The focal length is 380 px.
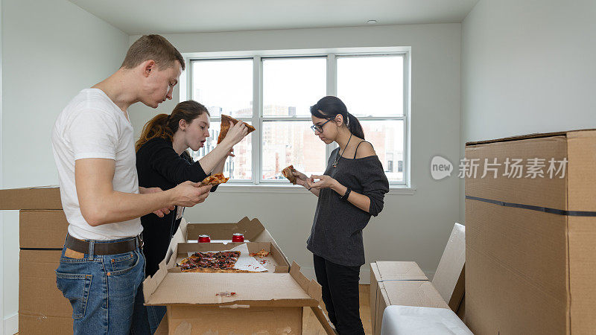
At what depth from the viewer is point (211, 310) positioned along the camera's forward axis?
3.46ft

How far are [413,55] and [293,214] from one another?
1.98 metres

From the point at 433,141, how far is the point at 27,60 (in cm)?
351

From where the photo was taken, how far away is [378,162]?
6.19 feet

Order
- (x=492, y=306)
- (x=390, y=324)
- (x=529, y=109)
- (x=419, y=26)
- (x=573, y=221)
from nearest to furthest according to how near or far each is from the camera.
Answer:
1. (x=573, y=221)
2. (x=492, y=306)
3. (x=390, y=324)
4. (x=529, y=109)
5. (x=419, y=26)

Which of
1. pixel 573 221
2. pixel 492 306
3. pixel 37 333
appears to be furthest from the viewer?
pixel 37 333

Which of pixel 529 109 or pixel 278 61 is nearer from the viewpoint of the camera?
pixel 529 109

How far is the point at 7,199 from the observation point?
167 cm

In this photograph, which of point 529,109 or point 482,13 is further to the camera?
point 482,13

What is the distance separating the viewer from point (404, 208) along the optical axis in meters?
3.79

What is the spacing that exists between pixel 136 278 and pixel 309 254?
2860 millimetres

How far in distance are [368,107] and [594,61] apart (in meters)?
2.39

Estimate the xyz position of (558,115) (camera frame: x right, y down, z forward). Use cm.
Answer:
(138, -28, 202)

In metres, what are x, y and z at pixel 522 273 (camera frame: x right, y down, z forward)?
(0.51, 0.24, 0.88)

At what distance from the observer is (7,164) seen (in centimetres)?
270

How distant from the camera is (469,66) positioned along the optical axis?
11.3ft

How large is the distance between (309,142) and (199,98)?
135 centimetres

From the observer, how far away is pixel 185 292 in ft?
3.57

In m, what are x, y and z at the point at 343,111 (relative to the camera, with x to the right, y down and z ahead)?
(0.23, -0.29, 1.99)

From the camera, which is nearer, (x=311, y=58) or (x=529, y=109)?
(x=529, y=109)

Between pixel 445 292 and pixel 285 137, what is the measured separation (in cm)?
252

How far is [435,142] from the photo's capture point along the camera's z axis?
12.3ft

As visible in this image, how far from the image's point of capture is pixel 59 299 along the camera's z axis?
1813mm
